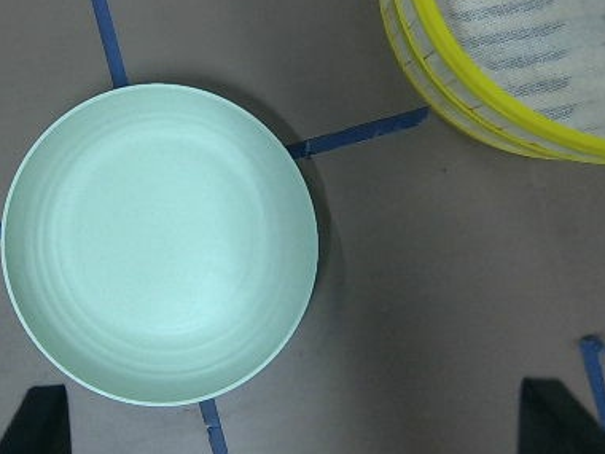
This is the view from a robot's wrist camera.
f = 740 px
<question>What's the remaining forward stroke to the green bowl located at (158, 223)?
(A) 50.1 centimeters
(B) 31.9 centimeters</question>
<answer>B</answer>
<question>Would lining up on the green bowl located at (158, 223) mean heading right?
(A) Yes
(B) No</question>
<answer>B</answer>
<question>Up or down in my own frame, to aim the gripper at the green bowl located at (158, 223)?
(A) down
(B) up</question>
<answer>A</answer>
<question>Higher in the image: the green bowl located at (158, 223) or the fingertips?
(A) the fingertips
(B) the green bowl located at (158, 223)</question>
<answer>B</answer>
